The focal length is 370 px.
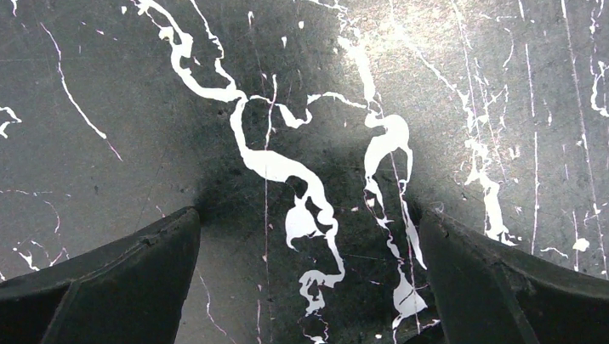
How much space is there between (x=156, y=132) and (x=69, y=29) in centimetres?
4.6

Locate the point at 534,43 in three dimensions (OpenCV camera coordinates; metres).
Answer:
(0.086, -0.048, 0.133)

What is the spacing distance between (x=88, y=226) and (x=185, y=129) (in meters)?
0.059

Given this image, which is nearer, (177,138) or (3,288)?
(3,288)

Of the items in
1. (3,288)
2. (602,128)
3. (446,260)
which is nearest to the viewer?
(3,288)

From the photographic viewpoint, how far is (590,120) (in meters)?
0.142

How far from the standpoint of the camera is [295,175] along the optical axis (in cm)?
14.8

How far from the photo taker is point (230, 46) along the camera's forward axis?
0.436 ft

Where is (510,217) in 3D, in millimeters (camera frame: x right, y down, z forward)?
(88, 19, 154)

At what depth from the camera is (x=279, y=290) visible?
16.3cm

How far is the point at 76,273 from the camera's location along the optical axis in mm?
80

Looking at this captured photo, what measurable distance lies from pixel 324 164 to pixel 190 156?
0.053 metres

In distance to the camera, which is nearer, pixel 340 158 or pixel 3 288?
pixel 3 288

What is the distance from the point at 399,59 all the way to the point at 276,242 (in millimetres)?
88

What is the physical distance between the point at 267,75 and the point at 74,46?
0.070 m

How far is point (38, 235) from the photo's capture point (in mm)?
154

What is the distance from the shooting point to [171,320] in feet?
0.390

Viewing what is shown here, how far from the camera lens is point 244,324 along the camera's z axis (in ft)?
0.552

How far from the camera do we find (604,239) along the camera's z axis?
0.157 metres

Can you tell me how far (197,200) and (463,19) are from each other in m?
0.123

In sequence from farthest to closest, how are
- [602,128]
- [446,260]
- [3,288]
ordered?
1. [602,128]
2. [446,260]
3. [3,288]

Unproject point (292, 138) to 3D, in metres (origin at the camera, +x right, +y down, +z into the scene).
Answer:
(-0.005, -0.013, 0.143)
